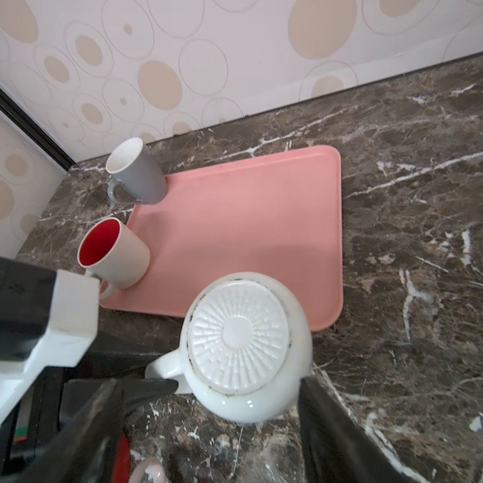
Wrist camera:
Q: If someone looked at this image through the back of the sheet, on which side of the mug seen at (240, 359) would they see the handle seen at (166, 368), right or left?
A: right
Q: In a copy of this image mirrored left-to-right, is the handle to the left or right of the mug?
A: right
